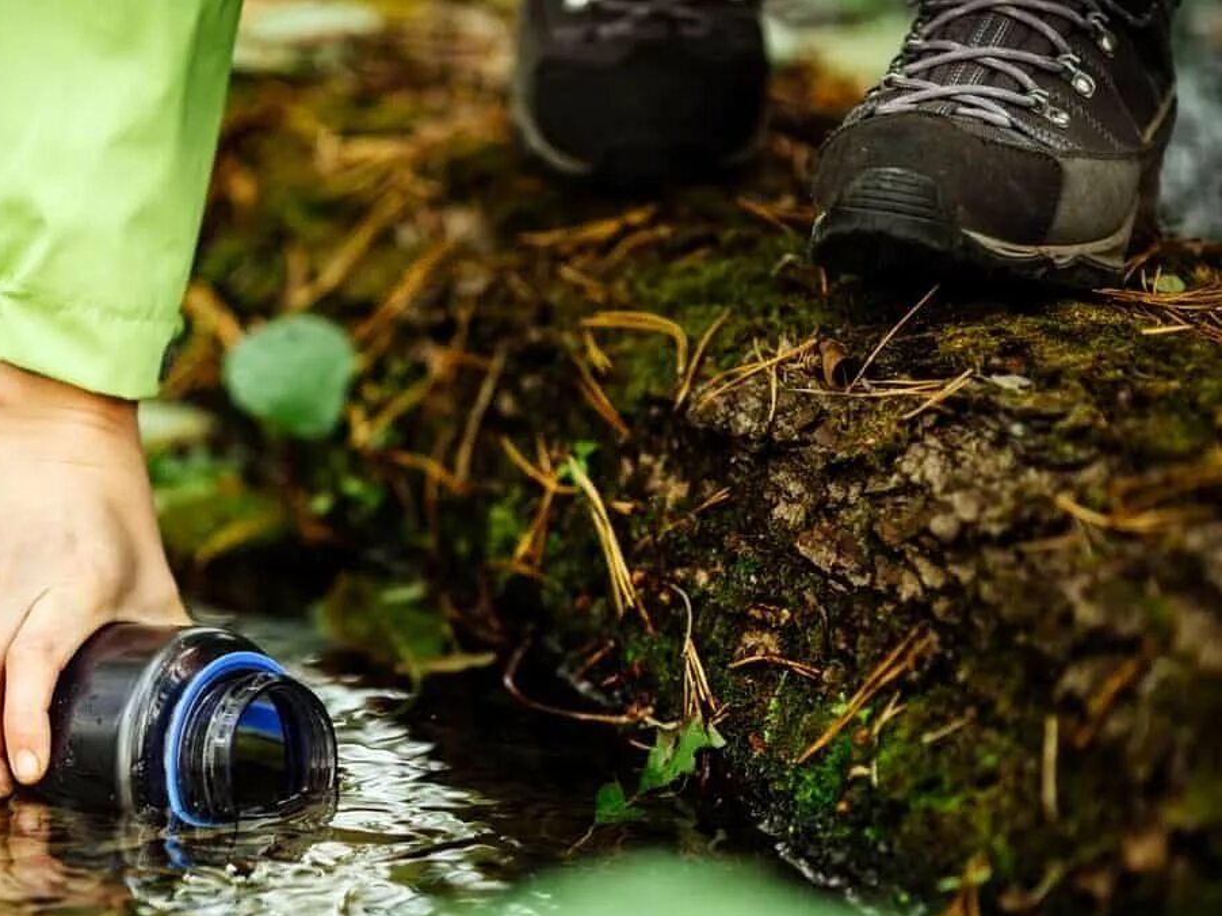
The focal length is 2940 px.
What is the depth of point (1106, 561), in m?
1.009
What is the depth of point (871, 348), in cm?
118.4
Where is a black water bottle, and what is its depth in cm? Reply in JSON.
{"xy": [134, 721], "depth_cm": 113.4}
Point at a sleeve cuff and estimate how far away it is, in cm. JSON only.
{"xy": [57, 334], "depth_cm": 118.5}
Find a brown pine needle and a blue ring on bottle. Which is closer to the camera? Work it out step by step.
Brown pine needle: pixel (607, 544), depth: about 130.7 cm
Blue ring on bottle: pixel (183, 716), depth: about 113.3 cm
Compare the depths: 113.3 < 130.7
Closer to the camera: blue ring on bottle
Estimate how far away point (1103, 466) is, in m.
1.041
